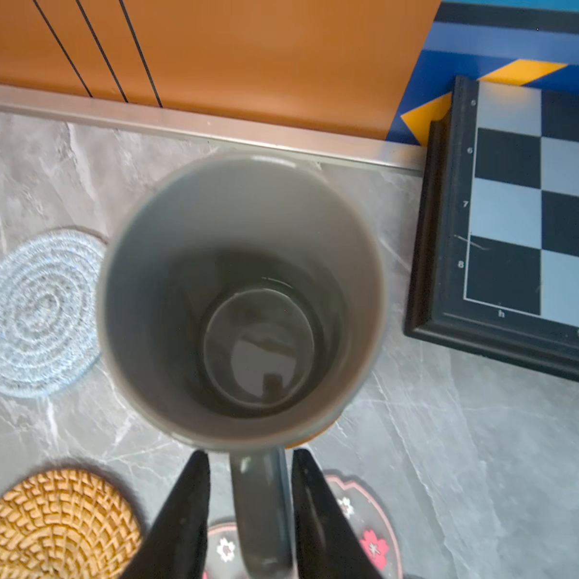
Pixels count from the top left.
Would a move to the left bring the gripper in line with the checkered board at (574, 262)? no
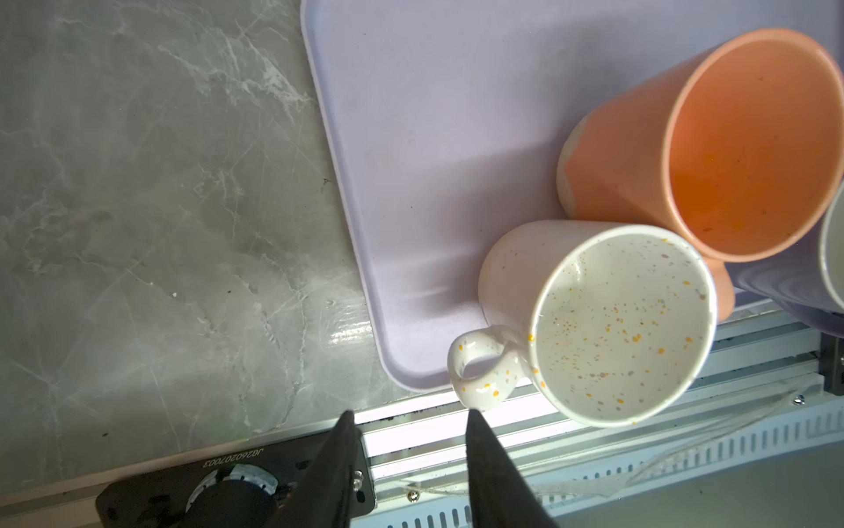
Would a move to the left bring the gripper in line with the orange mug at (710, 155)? no
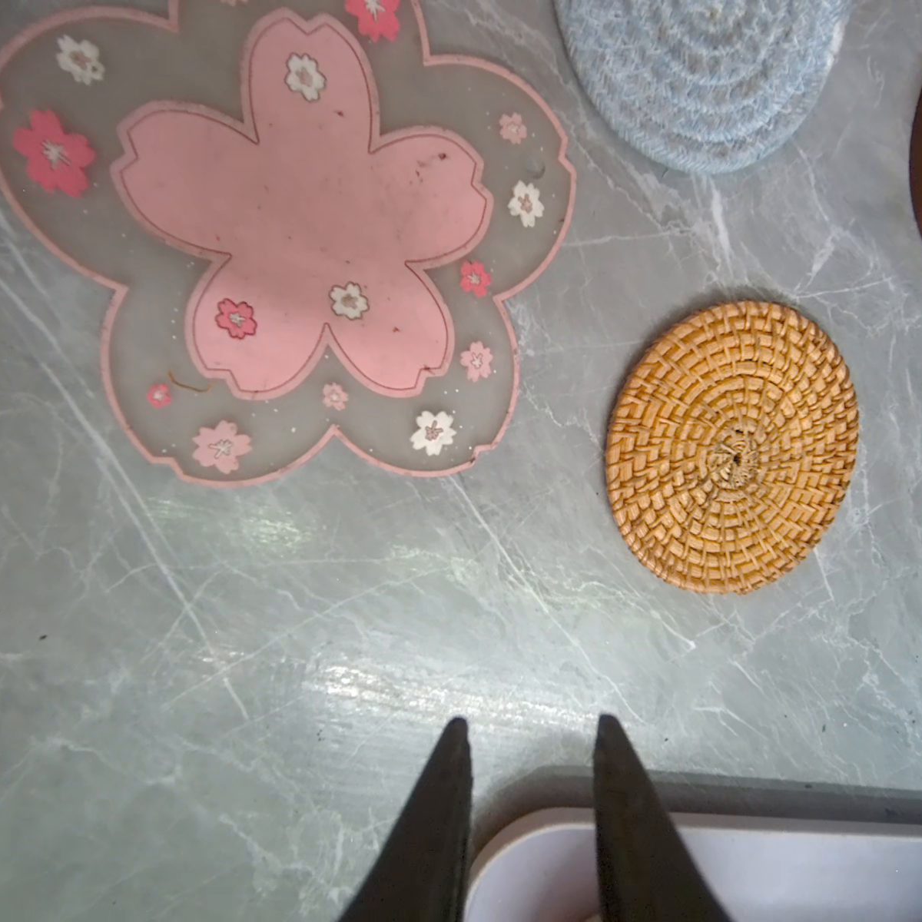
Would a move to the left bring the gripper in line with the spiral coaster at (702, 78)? no
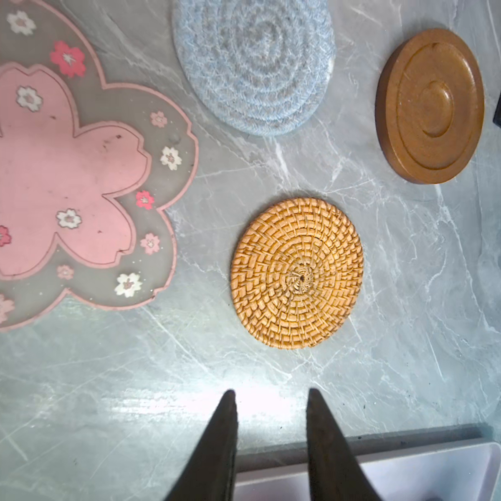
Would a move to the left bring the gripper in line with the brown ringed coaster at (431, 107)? no
